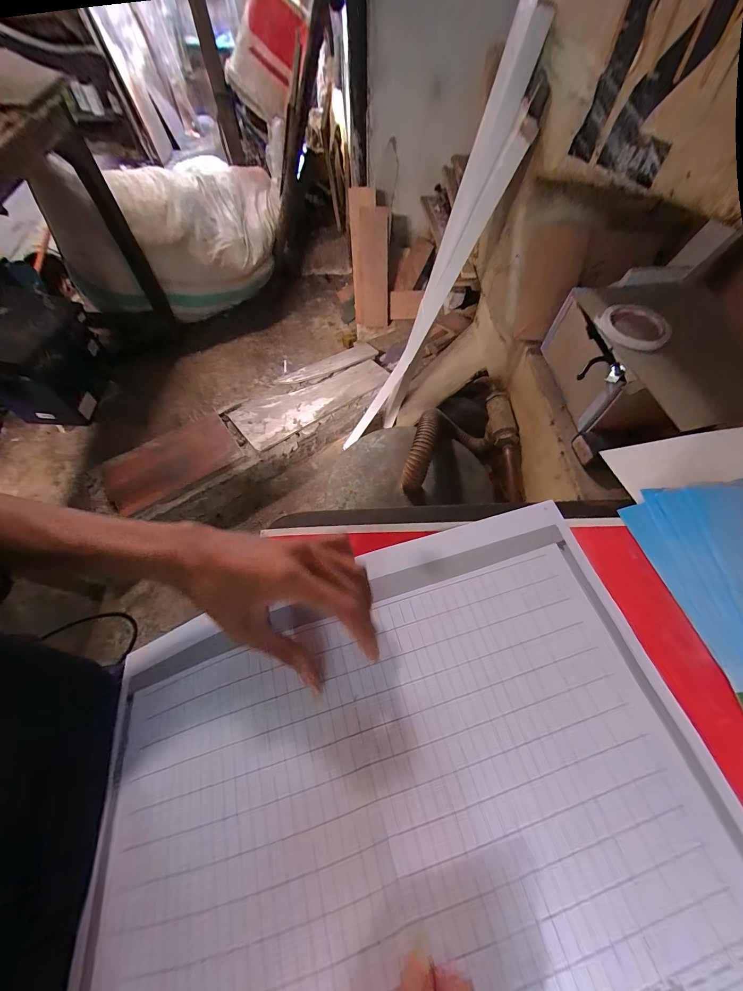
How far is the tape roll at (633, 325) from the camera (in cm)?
53.6
